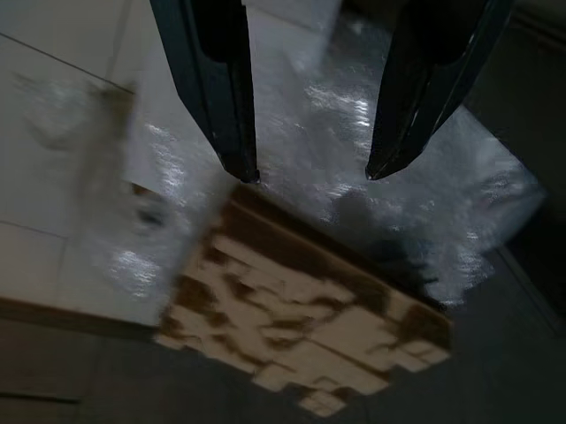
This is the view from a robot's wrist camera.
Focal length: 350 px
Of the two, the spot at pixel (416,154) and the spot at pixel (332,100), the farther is the spot at pixel (332,100).
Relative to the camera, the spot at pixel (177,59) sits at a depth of sixty-eight millimetres.
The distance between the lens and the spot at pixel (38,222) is eight hundred twenty-two millimetres.
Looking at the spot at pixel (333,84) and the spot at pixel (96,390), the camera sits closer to the spot at pixel (333,84).
